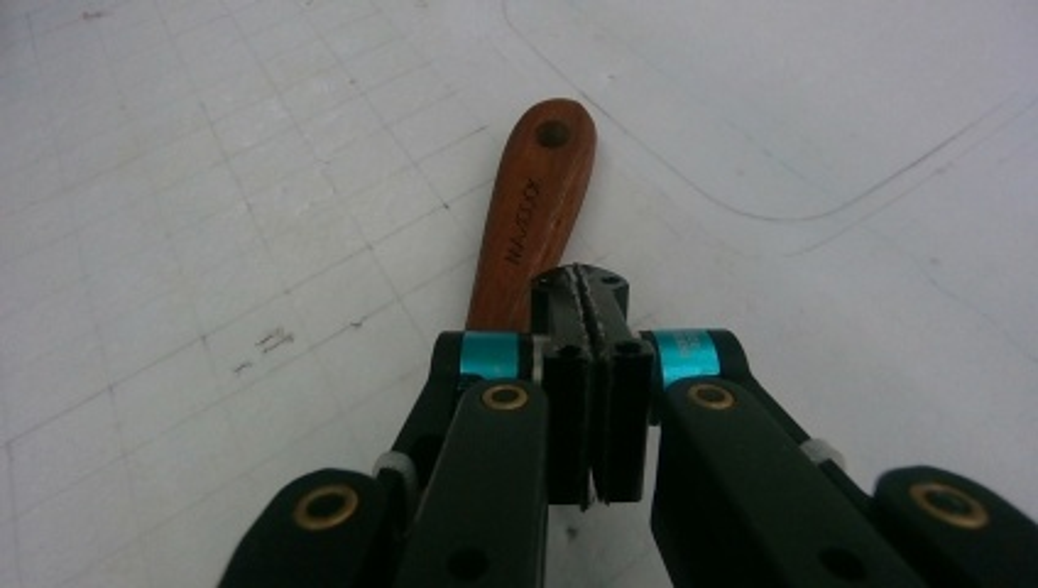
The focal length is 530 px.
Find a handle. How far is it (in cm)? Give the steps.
Location: (549, 150)
Endpoints: (491, 208), (572, 228)
Size in pixels = √((572 − 491)² + (228 − 208)²) = 83 px
Physical size ≈ 2.1 cm
Depth = focal length × physical size / size in pixels = 530 × 2.1 / 83 = 13.4 cm
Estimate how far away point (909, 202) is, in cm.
13.0
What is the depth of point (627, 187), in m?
0.141
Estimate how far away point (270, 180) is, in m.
0.157
